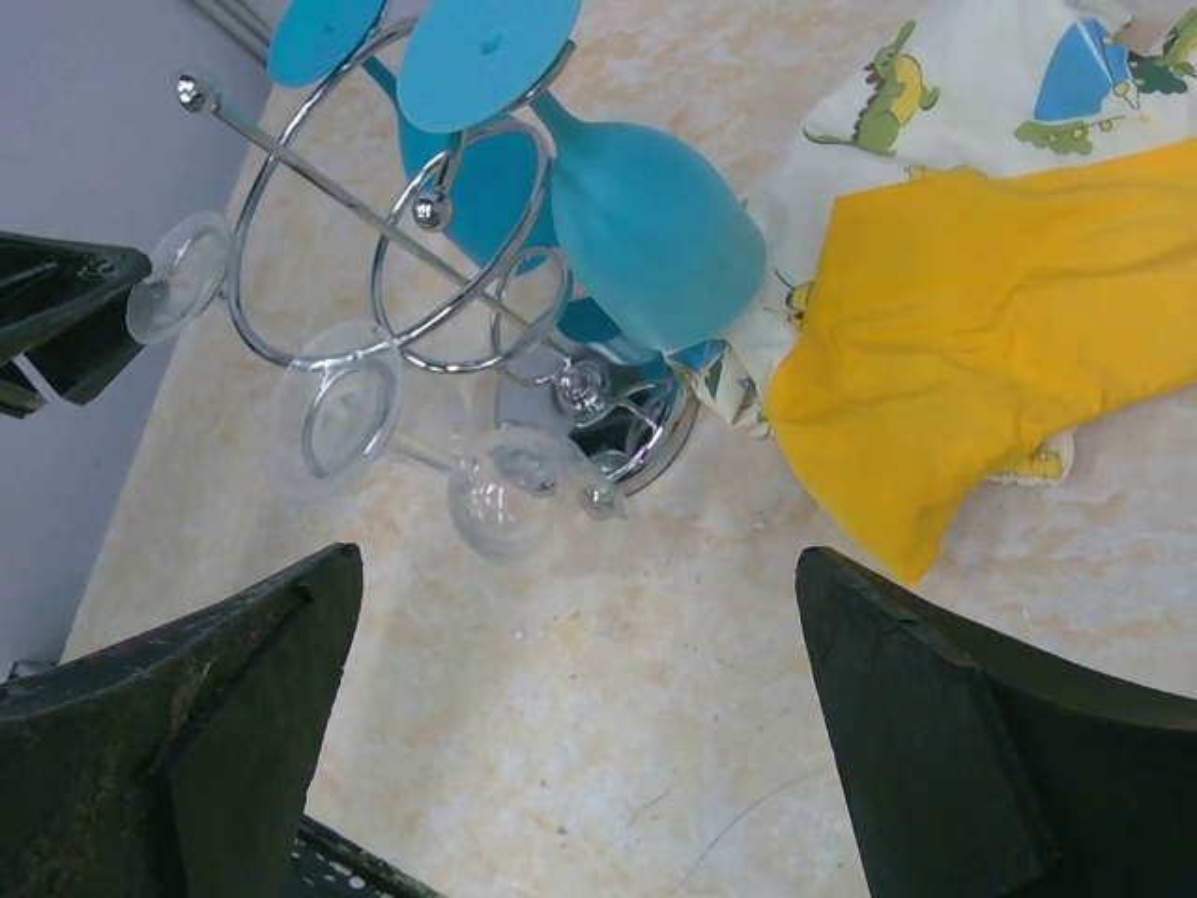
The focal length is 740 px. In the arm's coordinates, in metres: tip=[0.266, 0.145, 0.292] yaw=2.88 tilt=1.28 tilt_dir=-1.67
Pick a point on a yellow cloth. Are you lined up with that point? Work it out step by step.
Yellow cloth: pixel (986, 317)
Where the gripper would land if lowered vertically: (834, 663)
Gap right in the image ~ 0.098 m
Gap up in the image ~ 0.159 m
Image right, in the arm's axes = (cos(yaw), sin(yaw)) = (cos(2.88), sin(2.88)) = (-0.966, 0.259)
Image up, in the arm's axes = (-sin(yaw), cos(yaw)) = (-0.259, -0.966)
Move = gap right * image right + gap up * image up = 0.098 * (-0.966, 0.259) + 0.159 * (-0.259, -0.966) = (-0.136, -0.128) m
New position = tip + move = (0.266, 0.145) + (-0.136, -0.128) = (0.130, 0.017) m
Distance to move = sqrt((-0.136)**2 + (-0.128)**2) = 0.187 m
Lined up (within 0.02 m)? 0.187 >= 0.02, so no
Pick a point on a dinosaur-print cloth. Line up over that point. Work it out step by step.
Dinosaur-print cloth: pixel (1007, 88)
Where the gripper would land if lowered vertically: (834, 663)
Gap right in the image ~ 0.128 m
Gap up in the image ~ 0.273 m
Image right, in the arm's axes = (cos(yaw), sin(yaw)) = (cos(2.88), sin(2.88)) = (-0.966, 0.259)
Image up, in the arm's axes = (-sin(yaw), cos(yaw)) = (-0.259, -0.966)
Move = gap right * image right + gap up * image up = 0.128 * (-0.966, 0.259) + 0.273 * (-0.259, -0.966) = (-0.194, -0.231) m
New position = tip + move = (0.266, 0.145) + (-0.194, -0.231) = (0.072, -0.086) m
Distance to move = sqrt((-0.194)**2 + (-0.231)**2) = 0.302 m
Lined up before the move (within 0.02 m)? 0.302 >= 0.02, so no
